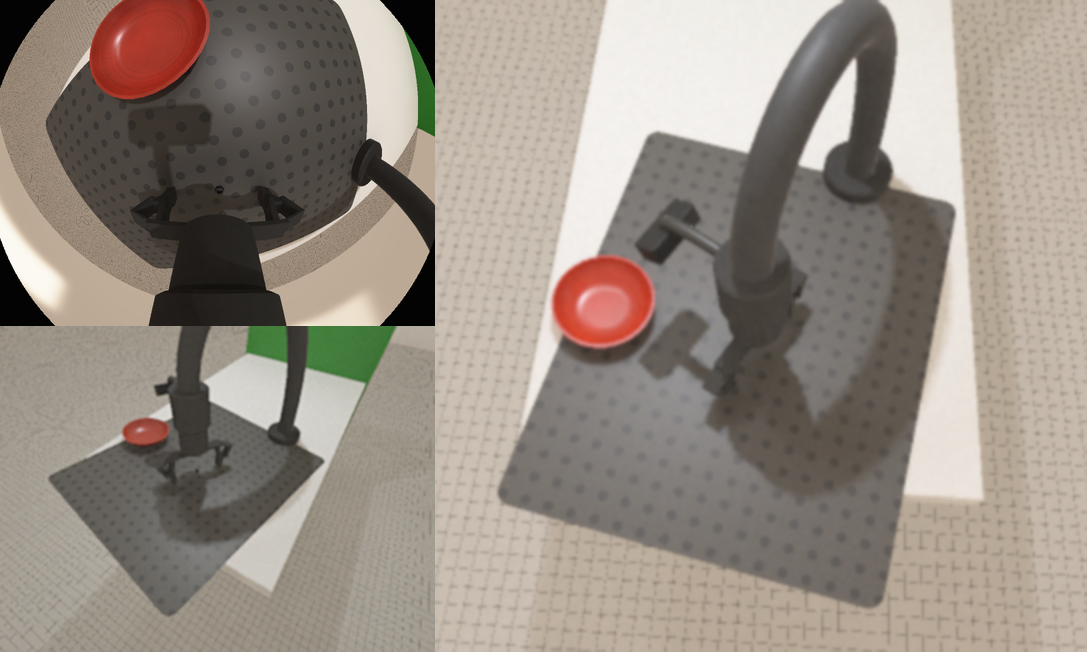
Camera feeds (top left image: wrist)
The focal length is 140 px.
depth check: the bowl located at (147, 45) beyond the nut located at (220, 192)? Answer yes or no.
no

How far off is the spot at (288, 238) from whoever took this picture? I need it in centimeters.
That's 23.3 centimeters.

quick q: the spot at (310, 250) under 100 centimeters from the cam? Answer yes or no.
no

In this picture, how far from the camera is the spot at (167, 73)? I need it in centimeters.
10.3 centimeters, roughly.

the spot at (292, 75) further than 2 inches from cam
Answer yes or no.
yes

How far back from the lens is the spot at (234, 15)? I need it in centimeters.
The spot at (234, 15) sits about 8.6 centimeters away.

